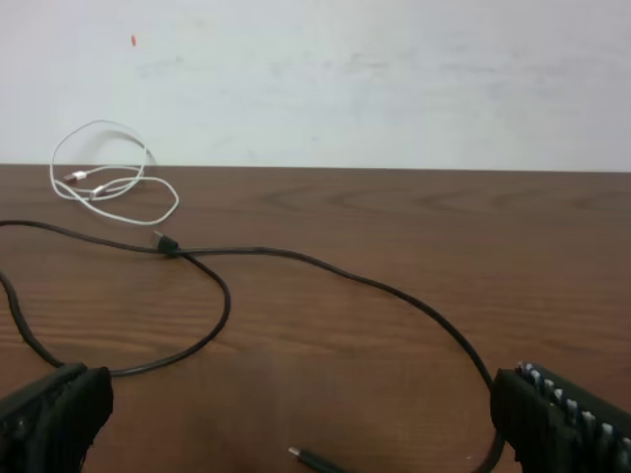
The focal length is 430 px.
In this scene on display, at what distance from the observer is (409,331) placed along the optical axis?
342 millimetres

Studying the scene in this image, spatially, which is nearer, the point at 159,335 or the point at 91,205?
the point at 159,335

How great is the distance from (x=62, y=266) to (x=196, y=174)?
23.4cm

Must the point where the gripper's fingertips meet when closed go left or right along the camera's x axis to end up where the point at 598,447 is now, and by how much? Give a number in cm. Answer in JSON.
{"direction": "right", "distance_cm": 5.0}

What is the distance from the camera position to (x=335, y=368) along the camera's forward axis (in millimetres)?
308

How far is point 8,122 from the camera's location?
1.862 feet

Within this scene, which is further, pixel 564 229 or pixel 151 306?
pixel 564 229

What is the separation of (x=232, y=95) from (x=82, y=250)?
273 millimetres

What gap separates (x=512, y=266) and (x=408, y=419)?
22.0 cm

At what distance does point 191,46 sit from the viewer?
527mm

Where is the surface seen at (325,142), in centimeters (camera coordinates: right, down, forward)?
(1.3, -13.1, 59.9)

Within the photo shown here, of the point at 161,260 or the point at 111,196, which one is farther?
the point at 111,196

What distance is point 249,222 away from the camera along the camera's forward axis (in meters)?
0.479

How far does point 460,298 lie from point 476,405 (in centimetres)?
11.2

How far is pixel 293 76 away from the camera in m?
0.551

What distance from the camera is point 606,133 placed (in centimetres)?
60.7

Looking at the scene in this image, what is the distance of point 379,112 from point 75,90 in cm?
40.2

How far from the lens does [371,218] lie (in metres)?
0.495

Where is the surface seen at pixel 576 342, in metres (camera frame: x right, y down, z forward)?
(0.206, 0.084, 0.340)

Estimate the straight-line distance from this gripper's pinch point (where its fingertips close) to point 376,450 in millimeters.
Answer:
191

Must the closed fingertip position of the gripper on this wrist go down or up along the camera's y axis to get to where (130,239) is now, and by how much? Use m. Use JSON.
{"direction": "up", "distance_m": 0.030}

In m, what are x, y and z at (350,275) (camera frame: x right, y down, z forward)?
(0.032, 0.036, 0.399)

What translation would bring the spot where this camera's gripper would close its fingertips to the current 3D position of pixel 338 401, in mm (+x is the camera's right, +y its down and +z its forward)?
(18, 76, 189)

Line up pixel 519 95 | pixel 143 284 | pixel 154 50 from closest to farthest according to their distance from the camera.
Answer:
pixel 143 284, pixel 154 50, pixel 519 95

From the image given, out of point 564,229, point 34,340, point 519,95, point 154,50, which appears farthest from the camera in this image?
point 519,95

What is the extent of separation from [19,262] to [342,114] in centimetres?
41.4

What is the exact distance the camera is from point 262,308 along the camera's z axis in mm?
359
